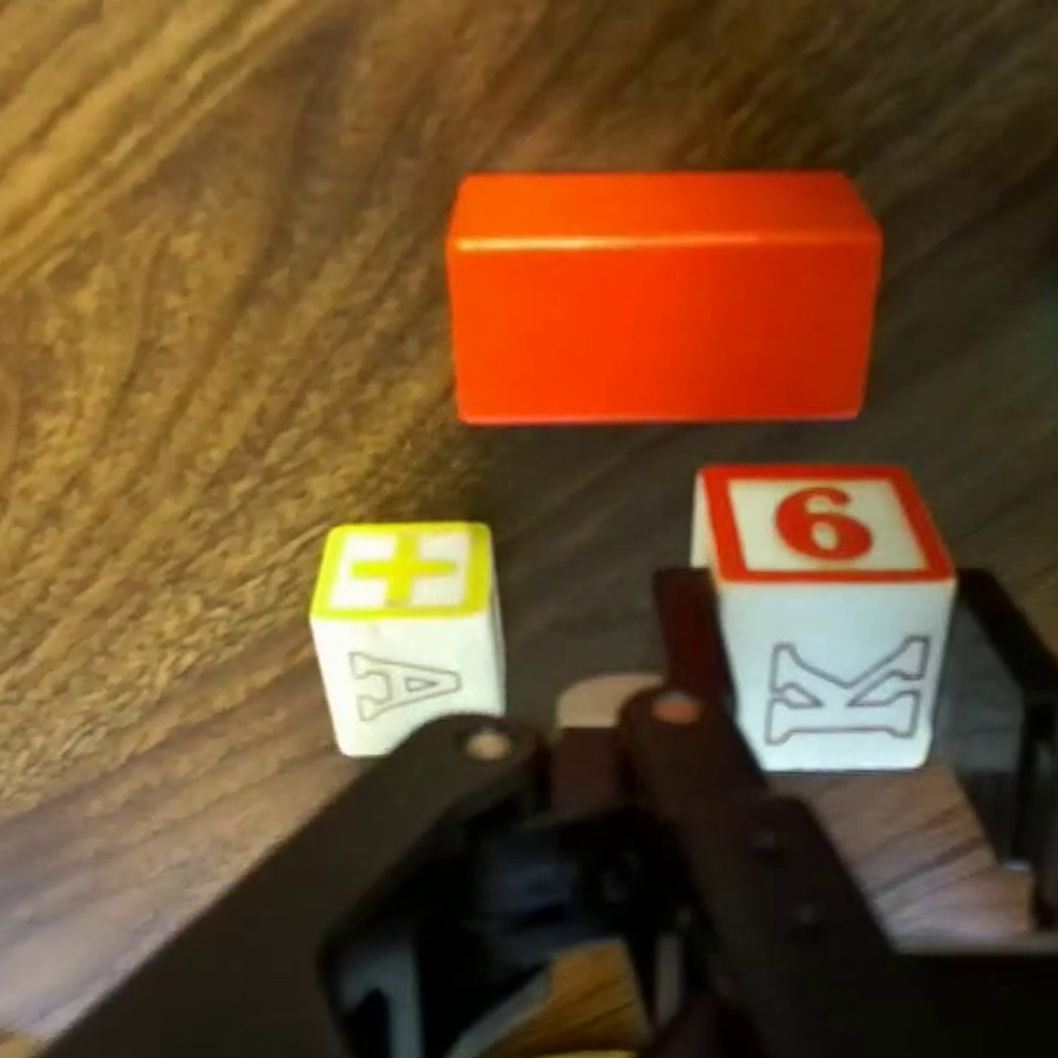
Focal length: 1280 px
(1) From the camera's view, is it untrue that the red oblong block at (659, 291) is not to the right of the white-and-red lettered cube at (823, 553)?
Solution: no
(2) If the white-and-red lettered cube at (823, 553) should be pushed away from the red oblong block at (659, 291), do the fingers go on its right or left side in the camera image?
Solution: left
(3) Suppose a haze effect is added that grows stronger toward the bottom of the picture; which of the red oblong block at (659, 291) or the white-and-red lettered cube at (823, 553) looks hazier?
Solution: the white-and-red lettered cube
